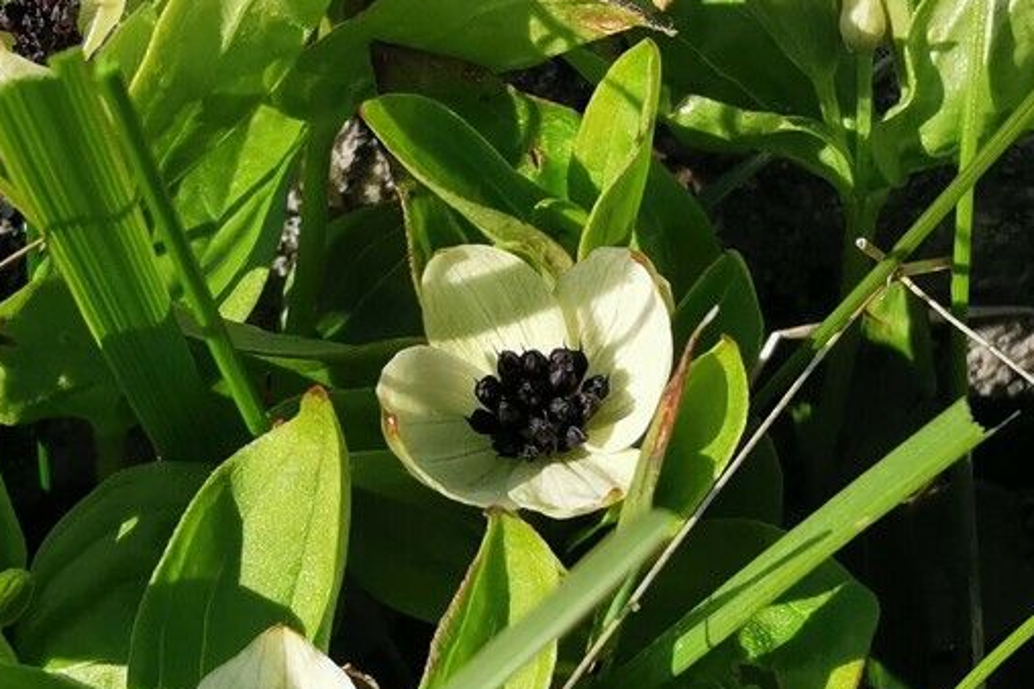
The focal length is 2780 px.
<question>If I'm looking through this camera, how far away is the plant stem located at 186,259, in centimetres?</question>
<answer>15.6 centimetres</answer>
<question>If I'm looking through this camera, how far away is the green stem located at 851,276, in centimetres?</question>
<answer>19.1 centimetres</answer>
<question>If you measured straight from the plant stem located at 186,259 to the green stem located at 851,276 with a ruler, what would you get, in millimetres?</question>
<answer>55 millimetres</answer>
